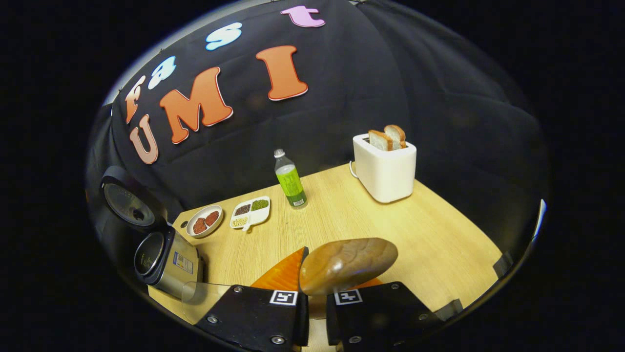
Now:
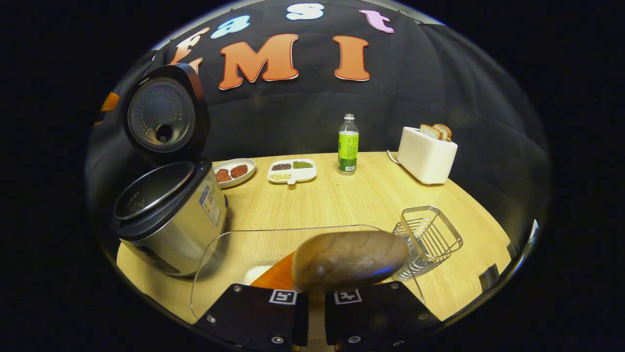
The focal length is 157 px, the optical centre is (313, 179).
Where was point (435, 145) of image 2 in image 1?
[383, 160]
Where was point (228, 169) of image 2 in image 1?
[204, 217]
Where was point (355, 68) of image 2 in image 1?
[289, 82]
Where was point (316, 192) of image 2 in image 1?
[267, 235]
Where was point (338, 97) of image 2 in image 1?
[280, 121]
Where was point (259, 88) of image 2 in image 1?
[205, 135]
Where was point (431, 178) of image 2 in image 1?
[390, 195]
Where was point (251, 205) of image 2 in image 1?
[220, 251]
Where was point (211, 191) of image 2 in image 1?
[179, 253]
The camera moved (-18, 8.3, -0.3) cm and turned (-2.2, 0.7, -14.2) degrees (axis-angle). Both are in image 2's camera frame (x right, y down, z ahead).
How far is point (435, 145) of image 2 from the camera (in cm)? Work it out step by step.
Match in image 1: (383, 160)
Lens distortion: too large to triangulate
Estimated depth ~ 32.6 cm
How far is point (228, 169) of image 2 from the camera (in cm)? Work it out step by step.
Match in image 1: (204, 217)
Lens distortion: too large to triangulate
Estimated depth ~ 54.8 cm
